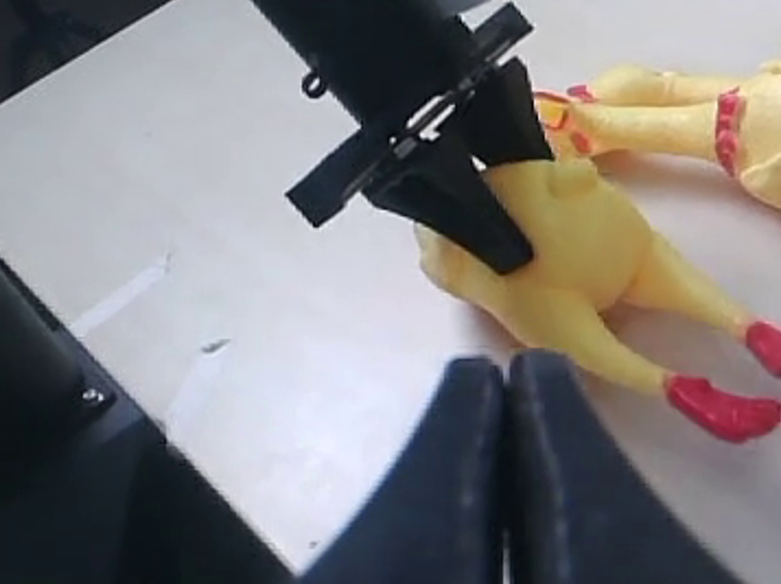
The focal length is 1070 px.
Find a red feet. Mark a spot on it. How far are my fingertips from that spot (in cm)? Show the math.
Where the fingertips would meet: at (501, 429), depth ≈ 12.0 cm
Red feet: at (736, 418), depth ≈ 41.2 cm
Ahead = object depth - fingertip depth = 41.2 - 12.0 = 29.2 cm
Right of the fingertips ≈ 8.8 cm
Down from the fingertips ≈ 7.3 cm
Distance = sqrt(ahead^2 + right^2 + down^2) = sqrt(29.2^2 + 8.8^2 + 7.3^2) = 31.4 cm
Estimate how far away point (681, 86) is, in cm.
60.9
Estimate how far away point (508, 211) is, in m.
0.442
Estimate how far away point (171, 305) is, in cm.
64.8
